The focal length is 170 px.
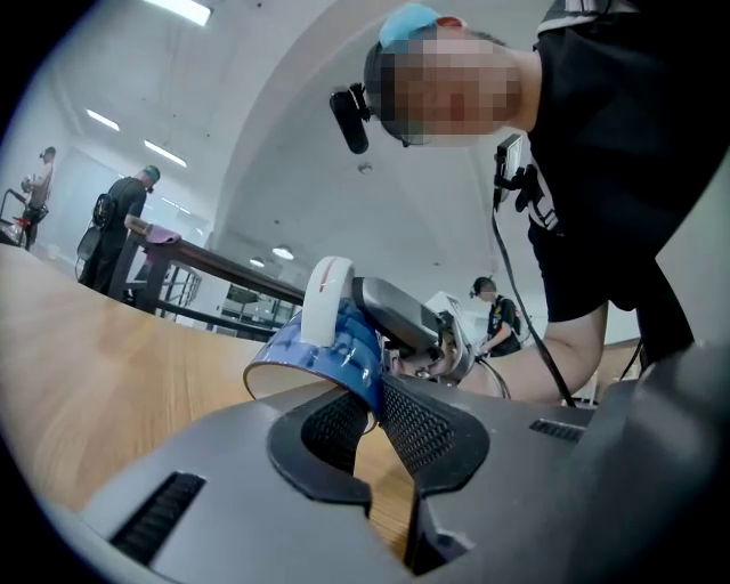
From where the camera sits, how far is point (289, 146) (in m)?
2.039

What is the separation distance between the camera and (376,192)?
2815 mm

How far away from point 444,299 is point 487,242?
4.285 metres

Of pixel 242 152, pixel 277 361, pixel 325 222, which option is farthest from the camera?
pixel 325 222

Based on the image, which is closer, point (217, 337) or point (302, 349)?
point (302, 349)

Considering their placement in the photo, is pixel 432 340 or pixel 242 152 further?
pixel 242 152

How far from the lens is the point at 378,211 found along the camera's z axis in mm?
3264

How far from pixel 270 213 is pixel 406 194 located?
3.037m

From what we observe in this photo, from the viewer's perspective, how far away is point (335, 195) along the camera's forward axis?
2.982 meters

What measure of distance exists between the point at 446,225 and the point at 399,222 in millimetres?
976

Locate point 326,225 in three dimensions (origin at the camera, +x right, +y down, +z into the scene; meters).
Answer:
(-0.981, -1.518, 3.794)

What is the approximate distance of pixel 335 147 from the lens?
209.0 cm

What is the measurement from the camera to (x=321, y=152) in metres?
2.164

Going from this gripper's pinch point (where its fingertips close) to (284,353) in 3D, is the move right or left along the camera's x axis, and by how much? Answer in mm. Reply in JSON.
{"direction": "left", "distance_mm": 59}

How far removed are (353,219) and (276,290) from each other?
10.535 ft

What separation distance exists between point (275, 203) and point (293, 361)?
4138mm

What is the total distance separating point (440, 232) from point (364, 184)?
1.911 metres

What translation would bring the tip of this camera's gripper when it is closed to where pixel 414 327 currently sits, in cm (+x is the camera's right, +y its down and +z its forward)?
(2.6, -2.5, 1.5)

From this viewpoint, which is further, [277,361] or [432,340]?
[432,340]

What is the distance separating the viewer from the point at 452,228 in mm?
3318

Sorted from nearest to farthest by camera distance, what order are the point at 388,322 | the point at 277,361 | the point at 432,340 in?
the point at 277,361
the point at 388,322
the point at 432,340

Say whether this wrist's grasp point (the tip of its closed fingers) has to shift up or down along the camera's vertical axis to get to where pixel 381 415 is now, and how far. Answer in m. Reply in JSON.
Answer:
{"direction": "down", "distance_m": 0.027}

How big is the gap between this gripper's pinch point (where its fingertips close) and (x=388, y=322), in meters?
0.033

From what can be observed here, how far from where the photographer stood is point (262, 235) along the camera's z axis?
4280 mm

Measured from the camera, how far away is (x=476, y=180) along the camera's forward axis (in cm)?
219.6

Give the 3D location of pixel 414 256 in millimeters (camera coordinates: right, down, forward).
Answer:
(1206, -919, 4445)

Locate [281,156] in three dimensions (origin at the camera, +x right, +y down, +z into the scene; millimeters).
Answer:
(-1428, -2177, 2205)
